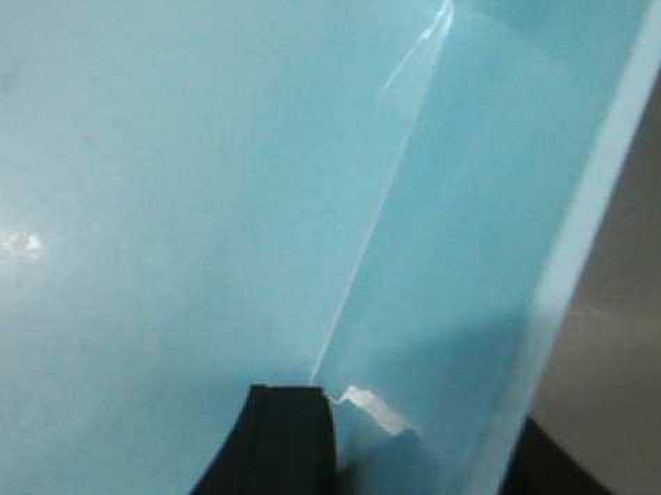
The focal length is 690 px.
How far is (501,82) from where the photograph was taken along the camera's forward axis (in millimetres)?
127

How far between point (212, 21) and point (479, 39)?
6.2 cm

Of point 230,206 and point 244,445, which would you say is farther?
point 230,206

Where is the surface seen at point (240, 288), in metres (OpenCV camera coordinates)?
(-0.020, 0.009, 0.154)

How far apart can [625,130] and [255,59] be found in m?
0.10

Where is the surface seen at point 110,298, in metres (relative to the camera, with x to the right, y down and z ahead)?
(-0.045, 0.011, 0.145)

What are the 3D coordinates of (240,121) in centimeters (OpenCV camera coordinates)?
(-2.1, -2.9, 15.9)

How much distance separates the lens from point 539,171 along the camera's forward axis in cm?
9.8

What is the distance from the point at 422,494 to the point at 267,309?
0.260 ft

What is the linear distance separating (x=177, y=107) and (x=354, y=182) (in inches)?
1.71

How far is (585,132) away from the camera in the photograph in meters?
0.09

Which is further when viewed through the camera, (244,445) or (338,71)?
(338,71)

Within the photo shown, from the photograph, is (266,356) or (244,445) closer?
(244,445)

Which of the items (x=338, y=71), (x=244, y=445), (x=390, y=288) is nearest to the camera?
(x=244, y=445)

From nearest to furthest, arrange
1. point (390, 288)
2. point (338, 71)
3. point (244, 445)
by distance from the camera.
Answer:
point (244, 445) < point (390, 288) < point (338, 71)

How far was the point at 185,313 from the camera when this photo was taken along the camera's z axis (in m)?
0.15

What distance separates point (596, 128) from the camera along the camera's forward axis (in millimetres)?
88

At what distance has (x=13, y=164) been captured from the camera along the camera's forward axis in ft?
0.48

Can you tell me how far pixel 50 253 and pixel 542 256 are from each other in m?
0.10

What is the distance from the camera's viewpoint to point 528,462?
8.1cm

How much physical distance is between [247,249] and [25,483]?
6.4 cm

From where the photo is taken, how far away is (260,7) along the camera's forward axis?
0.541 ft

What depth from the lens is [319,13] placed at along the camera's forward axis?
0.17 m
